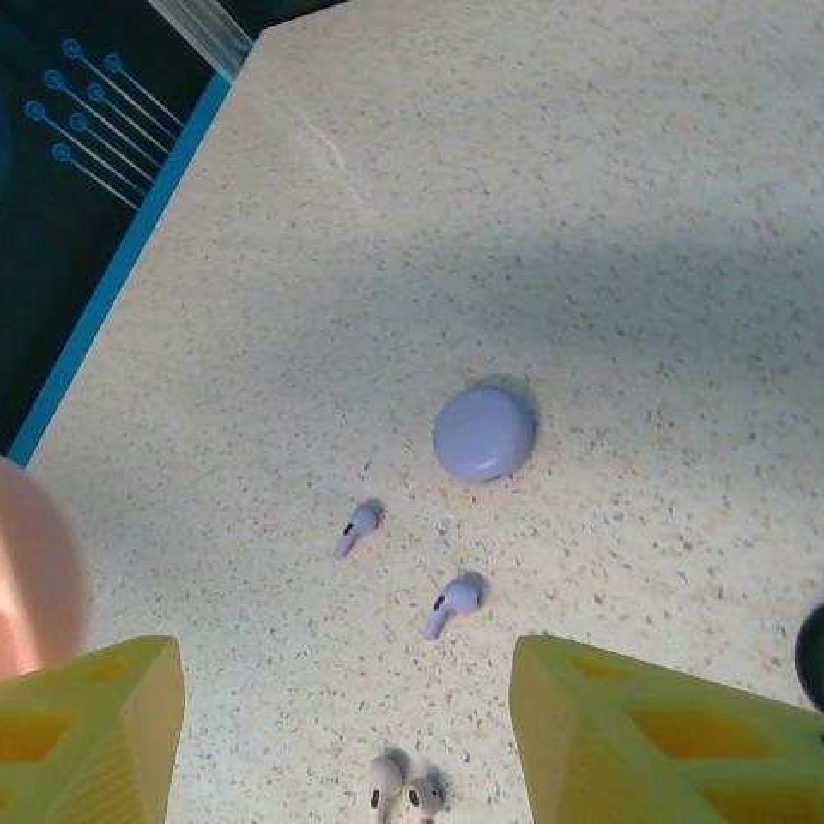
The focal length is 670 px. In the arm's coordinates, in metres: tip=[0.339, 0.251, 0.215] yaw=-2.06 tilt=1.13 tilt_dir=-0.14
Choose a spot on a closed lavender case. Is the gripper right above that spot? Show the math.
Closed lavender case: at (486, 430)
Where the gripper would land: (691, 765)
Gap right in the picture ≈ -0.048 m
Gap up in the picture ≈ 0.143 m
Picture right, in the arm's axes = (cos(yaw), sin(yaw)) = (cos(-2.06), sin(-2.06)) = (-0.470, -0.883)
Picture up, in the arm's axes = (-sin(yaw), cos(yaw)) = (0.883, -0.470)
Move = gap right × picture right + gap up × picture up = -0.048 × (-0.470, -0.883) + 0.143 × (0.883, -0.470) = (0.149, -0.025) m
New position = tip + move = (0.339, 0.251) + (0.149, -0.025) = (0.488, 0.226) m
Length of the move = √(0.149² + (-0.025)²) = 0.151 m
Lined up (within 0.02 m)? 0.151 ≥ 0.02, so no
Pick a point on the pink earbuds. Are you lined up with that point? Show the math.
Pink earbuds: at (383, 783)
Where the gripper would land: (691, 765)
Gap right in the picture ≈ -0.127 m
Gap up in the picture ≈ -0.001 m
Picture right, in the arm's axes = (cos(yaw), sin(yaw)) = (cos(-2.06), sin(-2.06)) = (-0.470, -0.883)
Picture up, in the arm's axes = (-sin(yaw), cos(yaw)) = (0.883, -0.470)
Move = gap right × picture right + gap up × picture up = -0.127 × (-0.470, -0.883) + (-0.001) × (0.883, -0.470) = (0.059, 0.113) m
New position = tip + move = (0.339, 0.251) + (0.059, 0.113) = (0.398, 0.364) m
Length of the move = √(0.059² + 0.113²) = 0.127 m
Lined up (within 0.02 m)? 0.127 ≥ 0.02, so no
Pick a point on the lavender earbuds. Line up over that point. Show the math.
Lavender earbuds: at (452, 601)
Where the gripper would land: (691, 765)
Gap right in the picture ≈ -0.081 m
Gap up in the picture ≈ 0.070 m
Picture right, in the arm's axes = (cos(yaw), sin(yaw)) = (cos(-2.06), sin(-2.06)) = (-0.470, -0.883)
Picture up, in the arm's axes = (-sin(yaw), cos(yaw)) = (0.883, -0.470)
Move = gap right × picture right + gap up × picture up = -0.081 × (-0.470, -0.883) + 0.070 × (0.883, -0.470) = (0.100, 0.039) m
New position = tip + move = (0.339, 0.251) + (0.100, 0.039) = (0.439, 0.290) m
Length of the move = √(0.100² + 0.039²) = 0.107 m
Already lined up (within 0.02 m)? 0.107 ≥ 0.02, so no
